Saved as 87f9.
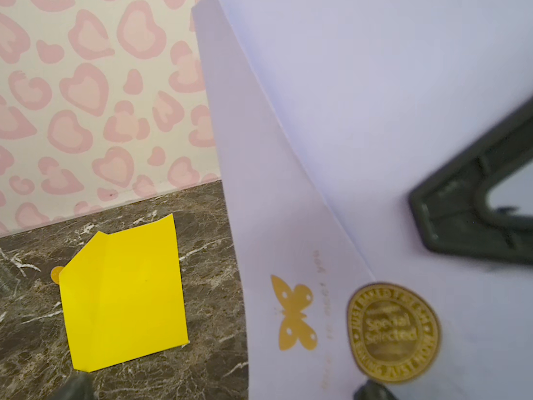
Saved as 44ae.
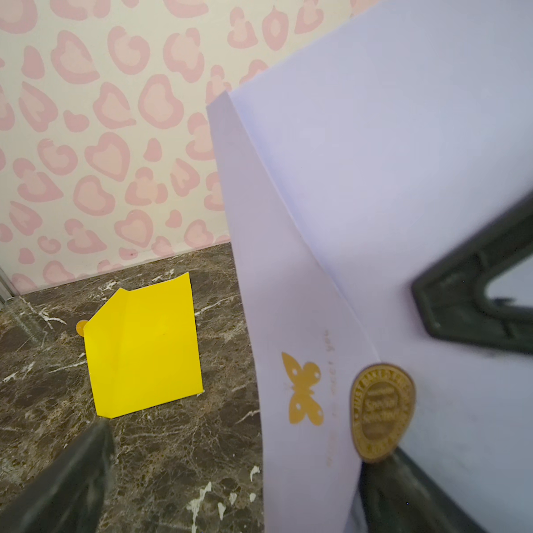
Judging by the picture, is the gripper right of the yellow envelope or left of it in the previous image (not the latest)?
Right.

